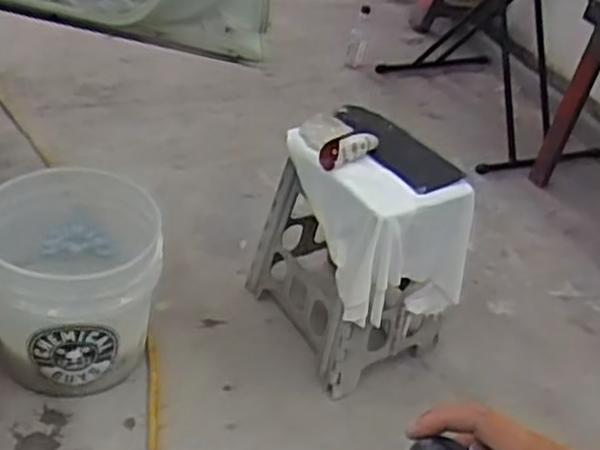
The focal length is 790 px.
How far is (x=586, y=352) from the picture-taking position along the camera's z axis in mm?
1766

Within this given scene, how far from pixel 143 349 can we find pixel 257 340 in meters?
0.258

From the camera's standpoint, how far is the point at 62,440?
1.326 meters

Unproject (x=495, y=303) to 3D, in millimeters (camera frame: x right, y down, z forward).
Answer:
(440, 178, 1810)

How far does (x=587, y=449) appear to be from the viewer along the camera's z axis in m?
1.611

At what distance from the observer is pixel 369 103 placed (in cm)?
268.0

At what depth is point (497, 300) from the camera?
1.823 m

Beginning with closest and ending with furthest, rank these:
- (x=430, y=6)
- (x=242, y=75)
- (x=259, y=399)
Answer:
(x=259, y=399) < (x=242, y=75) < (x=430, y=6)

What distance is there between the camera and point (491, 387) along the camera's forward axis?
5.417 ft

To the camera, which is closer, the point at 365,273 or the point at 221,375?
the point at 365,273

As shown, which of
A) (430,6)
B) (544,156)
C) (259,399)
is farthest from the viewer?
(430,6)

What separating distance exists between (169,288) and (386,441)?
53.3 cm

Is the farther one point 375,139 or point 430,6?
point 430,6

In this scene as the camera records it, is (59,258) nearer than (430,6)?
Yes

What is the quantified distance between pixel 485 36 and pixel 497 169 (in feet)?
2.105

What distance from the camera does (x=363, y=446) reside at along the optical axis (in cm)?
152.0

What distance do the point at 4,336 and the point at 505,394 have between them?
0.990 meters

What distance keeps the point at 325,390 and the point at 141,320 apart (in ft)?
1.252

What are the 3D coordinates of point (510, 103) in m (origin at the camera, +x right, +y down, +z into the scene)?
(0.640, -0.369, 2.444)

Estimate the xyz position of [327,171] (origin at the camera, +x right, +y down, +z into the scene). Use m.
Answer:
(0.048, -0.092, 1.380)

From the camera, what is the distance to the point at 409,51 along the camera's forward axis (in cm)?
271.6

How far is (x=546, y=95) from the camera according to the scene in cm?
241.3

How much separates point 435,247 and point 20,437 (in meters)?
0.793
